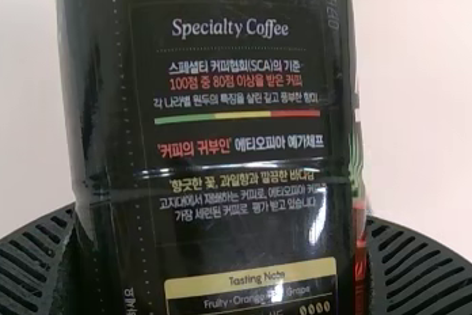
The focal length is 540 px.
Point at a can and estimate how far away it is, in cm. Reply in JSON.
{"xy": [206, 26], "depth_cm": 8.9}
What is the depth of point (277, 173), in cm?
9.3
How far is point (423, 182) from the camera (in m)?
0.286
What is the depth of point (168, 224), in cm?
9.0
